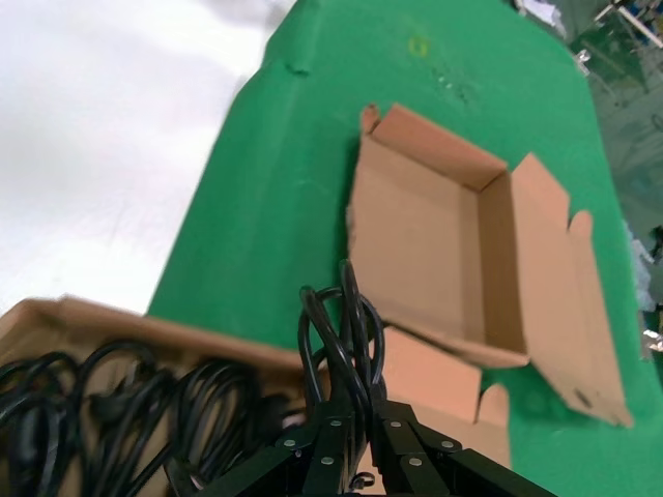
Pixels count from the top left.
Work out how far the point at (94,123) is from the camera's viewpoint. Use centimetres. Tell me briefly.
The depth of the point at (94,123) is 35.1 cm.

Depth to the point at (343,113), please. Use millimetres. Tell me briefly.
The estimated depth of the point at (343,113) from the camera is 489 mm.

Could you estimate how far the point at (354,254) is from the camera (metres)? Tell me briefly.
The distance from the camera to the point at (354,254) is 0.410 m.

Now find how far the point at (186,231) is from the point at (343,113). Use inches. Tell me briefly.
Measured in 3D, the distance from the point at (343,113) to the point at (186,231) is 9.7 in.

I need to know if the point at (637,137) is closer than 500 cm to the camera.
Yes.

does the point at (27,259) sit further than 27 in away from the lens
No.

